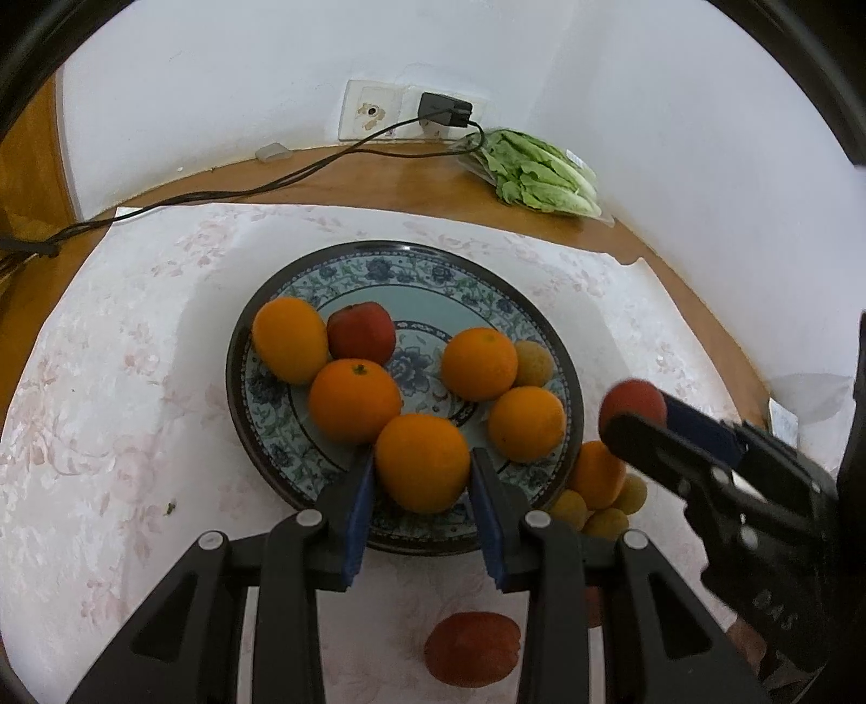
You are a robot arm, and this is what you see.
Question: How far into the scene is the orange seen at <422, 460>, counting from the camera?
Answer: 4.0 in

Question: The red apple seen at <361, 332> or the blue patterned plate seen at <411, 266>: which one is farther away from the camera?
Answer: the blue patterned plate

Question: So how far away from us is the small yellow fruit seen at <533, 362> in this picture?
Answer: 6.1 in

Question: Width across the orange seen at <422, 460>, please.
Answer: 1.2 in

